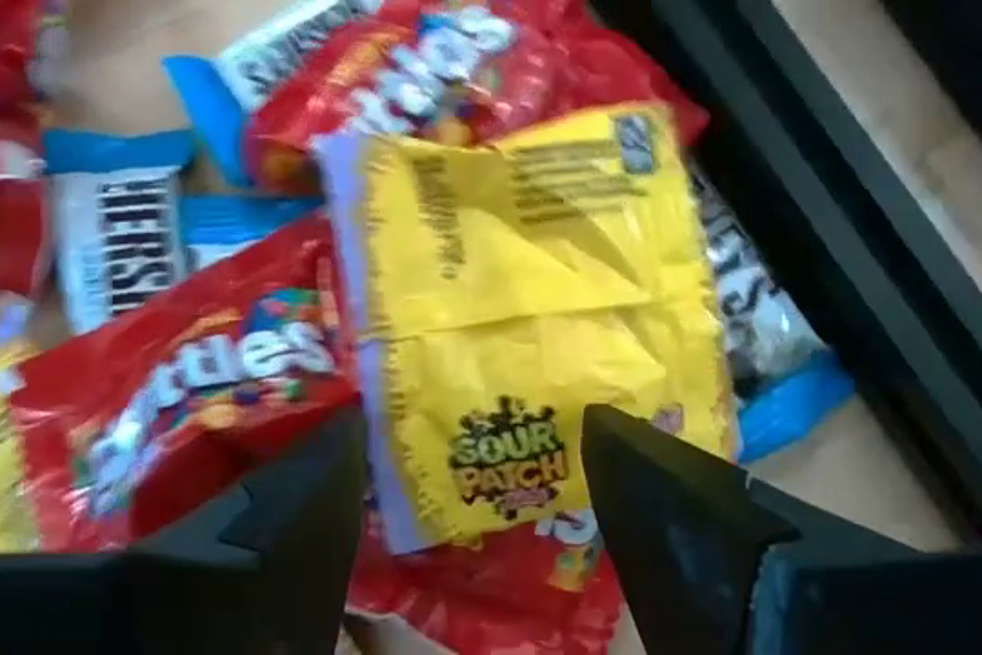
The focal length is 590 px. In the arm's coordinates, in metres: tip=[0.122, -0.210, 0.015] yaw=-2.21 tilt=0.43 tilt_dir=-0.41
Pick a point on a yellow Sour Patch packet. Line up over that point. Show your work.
Yellow Sour Patch packet: at (528, 328)
Where the gripper would land: (486, 426)
Error right in the picture ≈ 0.008 m
Error up in the picture ≈ 0.019 m
Picture right, in the arm's axes = (cos(yaw), sin(yaw)) = (cos(-2.21), sin(-2.21)) = (-0.597, -0.803)
Picture up, in the arm's axes = (-sin(yaw), cos(yaw)) = (0.803, -0.597)
Move = error right × picture right + error up × picture up = 0.008 × (-0.597, -0.803) + 0.019 × (0.803, -0.597) = (0.010, -0.018) m
Goal = tip + move = (0.122, -0.210) + (0.010, -0.018) = (0.132, -0.228) m
Distance to move = √(0.010² + (-0.018)²) = 0.021 m
Lined up before the move (within 0.02 m)? 0.021 ≥ 0.02, so no
